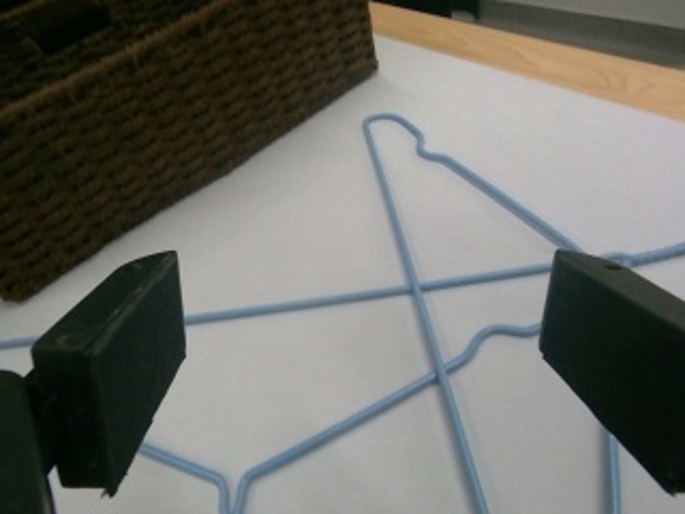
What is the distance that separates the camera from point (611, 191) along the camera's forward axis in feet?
1.00

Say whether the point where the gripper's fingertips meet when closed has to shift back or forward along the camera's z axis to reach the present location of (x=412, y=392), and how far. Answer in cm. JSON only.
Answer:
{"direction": "forward", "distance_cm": 12.7}

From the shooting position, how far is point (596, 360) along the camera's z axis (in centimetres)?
8.6

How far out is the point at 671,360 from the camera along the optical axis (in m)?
0.07

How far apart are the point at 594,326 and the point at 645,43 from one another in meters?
1.75

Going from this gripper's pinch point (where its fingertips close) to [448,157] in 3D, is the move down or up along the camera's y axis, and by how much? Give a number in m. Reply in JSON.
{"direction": "up", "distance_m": 0.080}

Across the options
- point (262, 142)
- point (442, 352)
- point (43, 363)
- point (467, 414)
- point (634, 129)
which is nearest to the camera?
point (43, 363)

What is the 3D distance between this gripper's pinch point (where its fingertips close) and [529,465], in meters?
0.15

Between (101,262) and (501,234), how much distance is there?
0.937 ft

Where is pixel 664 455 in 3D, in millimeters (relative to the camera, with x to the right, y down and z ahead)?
(48, 30, 72)

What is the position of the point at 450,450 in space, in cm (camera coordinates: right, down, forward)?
(5.0, 9.0, 22.0)

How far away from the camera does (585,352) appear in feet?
0.29

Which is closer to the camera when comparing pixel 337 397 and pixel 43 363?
pixel 43 363

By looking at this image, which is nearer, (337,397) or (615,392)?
(615,392)

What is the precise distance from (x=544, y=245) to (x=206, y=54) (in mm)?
262

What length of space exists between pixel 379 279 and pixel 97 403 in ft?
0.77

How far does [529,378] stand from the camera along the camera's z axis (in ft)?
0.78

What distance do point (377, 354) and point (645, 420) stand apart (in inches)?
7.31

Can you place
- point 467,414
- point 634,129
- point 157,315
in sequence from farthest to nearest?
point 634,129 > point 467,414 > point 157,315

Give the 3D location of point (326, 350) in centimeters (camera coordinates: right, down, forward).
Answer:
(-1.0, 5.3, 26.4)

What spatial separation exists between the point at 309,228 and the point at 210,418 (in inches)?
5.64

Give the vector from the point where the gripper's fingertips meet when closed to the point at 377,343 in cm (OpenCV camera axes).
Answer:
(1.6, 4.2, 14.9)

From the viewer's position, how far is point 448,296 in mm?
275

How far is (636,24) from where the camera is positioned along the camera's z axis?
1.43m

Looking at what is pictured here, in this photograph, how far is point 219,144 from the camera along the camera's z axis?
36.8 centimetres

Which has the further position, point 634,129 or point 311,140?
point 311,140

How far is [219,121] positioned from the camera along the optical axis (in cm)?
35.8
